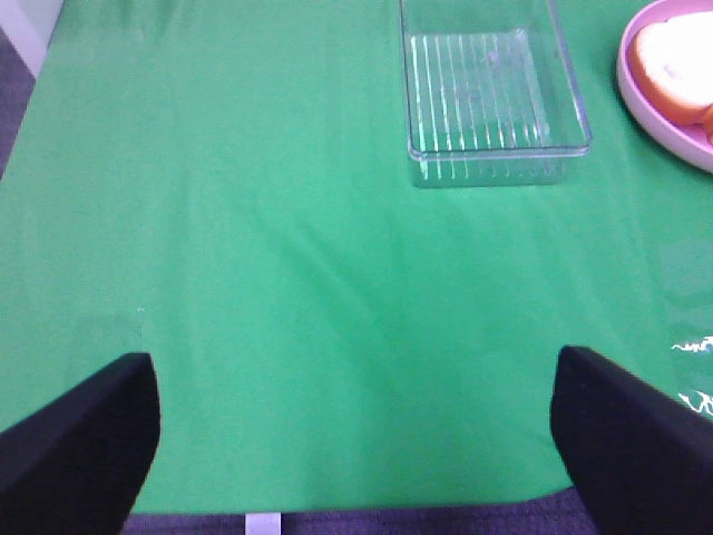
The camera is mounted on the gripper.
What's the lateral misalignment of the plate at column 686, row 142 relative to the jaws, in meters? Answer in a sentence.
The off-center distance of the plate at column 686, row 142 from the gripper centerline is 0.262 m to the right.
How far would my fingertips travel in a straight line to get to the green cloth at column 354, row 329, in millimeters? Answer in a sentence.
The gap between the jaw tips and the green cloth at column 354, row 329 is about 267 mm.
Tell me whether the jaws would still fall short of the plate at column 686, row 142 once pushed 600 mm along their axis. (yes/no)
No
